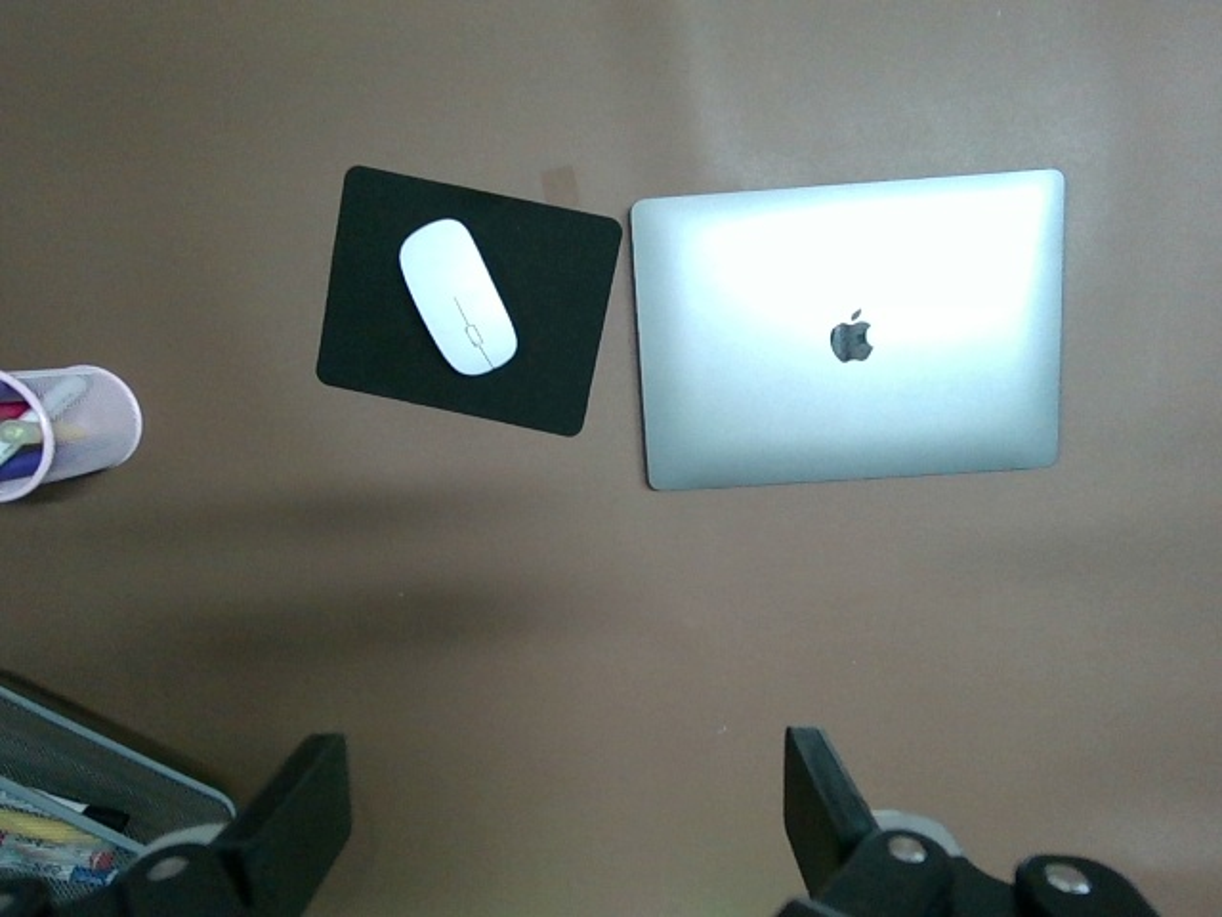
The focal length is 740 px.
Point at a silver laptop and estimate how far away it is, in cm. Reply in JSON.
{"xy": [842, 333], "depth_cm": 52.9}
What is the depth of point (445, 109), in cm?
52.2
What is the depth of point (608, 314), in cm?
54.1
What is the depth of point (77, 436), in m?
0.514
